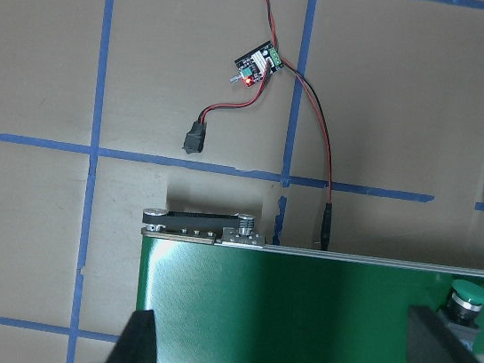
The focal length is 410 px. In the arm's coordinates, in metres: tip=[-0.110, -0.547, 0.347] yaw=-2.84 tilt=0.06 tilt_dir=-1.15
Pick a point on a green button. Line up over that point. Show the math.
Green button: at (469, 292)
Spot straight below the gripper: (260, 201)
Gap right in the image ~ 0.207 m
Gap up in the image ~ -0.085 m
Image right, in the arm's axes = (cos(yaw), sin(yaw)) = (cos(-2.84), sin(-2.84)) = (-0.955, -0.297)
Image up, in the arm's axes = (-sin(yaw), cos(yaw)) = (0.297, -0.955)
Move = gap right * image right + gap up * image up = 0.207 * (-0.955, -0.297) + (-0.085) * (0.297, -0.955) = (-0.223, 0.020) m
Target = tip + move = (-0.110, -0.547) + (-0.223, 0.020) = (-0.333, -0.527) m
Distance to move = sqrt((-0.223)**2 + 0.020**2) = 0.224 m
Lined up before the move (within 0.02 m)? 0.224 >= 0.02, so no
